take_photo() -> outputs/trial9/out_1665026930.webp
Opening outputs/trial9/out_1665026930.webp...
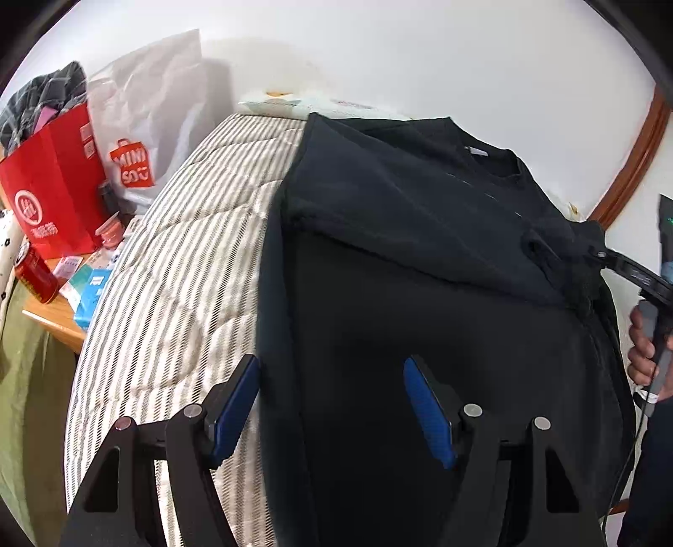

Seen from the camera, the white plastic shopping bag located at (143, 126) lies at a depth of 24.7 cm.
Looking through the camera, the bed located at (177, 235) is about 17.9 cm away.
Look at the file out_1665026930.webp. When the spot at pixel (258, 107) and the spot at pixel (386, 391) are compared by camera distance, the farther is the spot at pixel (258, 107).
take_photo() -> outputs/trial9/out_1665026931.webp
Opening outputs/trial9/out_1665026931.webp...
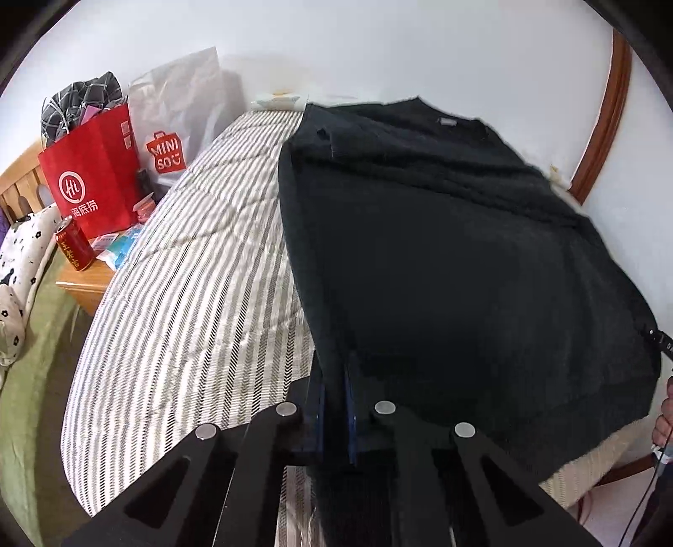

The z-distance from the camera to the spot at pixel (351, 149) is 24.0 cm.
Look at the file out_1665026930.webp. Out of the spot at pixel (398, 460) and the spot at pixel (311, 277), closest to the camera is the spot at pixel (398, 460).
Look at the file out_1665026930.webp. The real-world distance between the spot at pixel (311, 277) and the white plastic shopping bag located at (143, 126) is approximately 35.8 cm.
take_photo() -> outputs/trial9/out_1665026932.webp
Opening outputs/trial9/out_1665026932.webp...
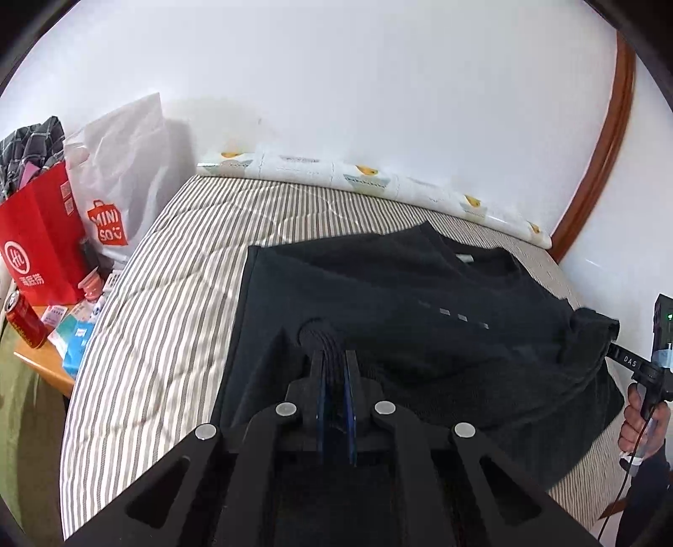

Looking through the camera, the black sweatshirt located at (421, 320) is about 22.4 cm away.
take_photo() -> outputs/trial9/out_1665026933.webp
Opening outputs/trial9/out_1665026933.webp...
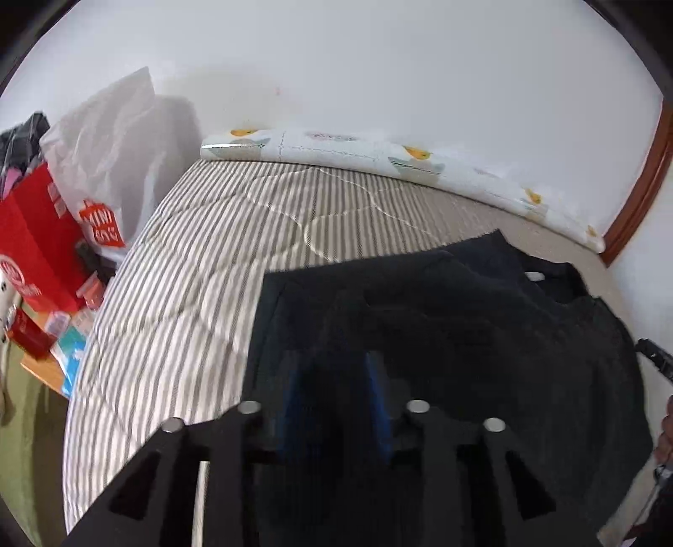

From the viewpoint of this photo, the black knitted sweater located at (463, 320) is 17.0 cm away.
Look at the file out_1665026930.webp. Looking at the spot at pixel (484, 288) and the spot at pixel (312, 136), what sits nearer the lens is the spot at pixel (484, 288).
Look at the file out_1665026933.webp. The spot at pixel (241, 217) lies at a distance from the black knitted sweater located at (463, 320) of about 21.7 cm.
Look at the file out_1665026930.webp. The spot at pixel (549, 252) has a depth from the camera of 22.3 cm.
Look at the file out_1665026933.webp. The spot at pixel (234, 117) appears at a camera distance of 30.0 cm.
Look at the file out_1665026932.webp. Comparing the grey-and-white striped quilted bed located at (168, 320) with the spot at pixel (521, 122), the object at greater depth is the spot at pixel (521, 122).
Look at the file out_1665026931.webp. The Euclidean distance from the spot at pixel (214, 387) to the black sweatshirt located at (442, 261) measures 17.2 cm.
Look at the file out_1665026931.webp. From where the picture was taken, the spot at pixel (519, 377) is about 13.3 cm away.
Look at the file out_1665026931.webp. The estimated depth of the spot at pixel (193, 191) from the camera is 23.5 cm.
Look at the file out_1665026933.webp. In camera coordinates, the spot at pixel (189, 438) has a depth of 6.5 cm.
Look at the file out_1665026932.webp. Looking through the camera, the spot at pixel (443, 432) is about 6.6 cm away.
